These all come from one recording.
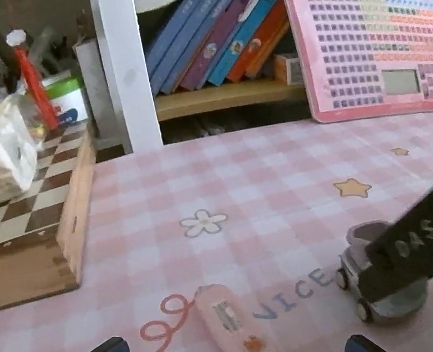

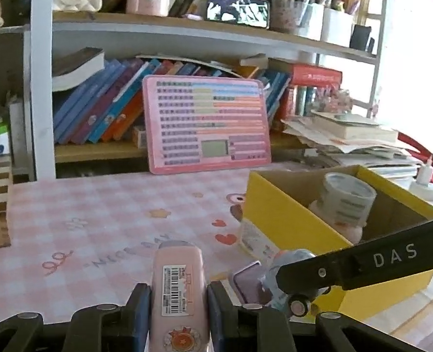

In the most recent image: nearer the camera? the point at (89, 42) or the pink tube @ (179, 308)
the pink tube @ (179, 308)
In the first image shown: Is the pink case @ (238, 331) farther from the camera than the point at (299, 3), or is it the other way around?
the point at (299, 3)
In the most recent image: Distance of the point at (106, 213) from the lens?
0.588 m
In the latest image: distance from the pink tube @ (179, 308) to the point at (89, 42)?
0.892 m
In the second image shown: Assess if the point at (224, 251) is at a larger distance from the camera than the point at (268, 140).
no
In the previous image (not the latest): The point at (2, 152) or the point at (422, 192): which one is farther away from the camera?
the point at (422, 192)
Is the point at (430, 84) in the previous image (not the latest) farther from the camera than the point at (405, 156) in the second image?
no
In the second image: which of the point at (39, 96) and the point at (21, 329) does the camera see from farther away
the point at (39, 96)
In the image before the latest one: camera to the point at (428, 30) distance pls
0.506 m
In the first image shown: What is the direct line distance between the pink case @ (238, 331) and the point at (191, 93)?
0.410 m
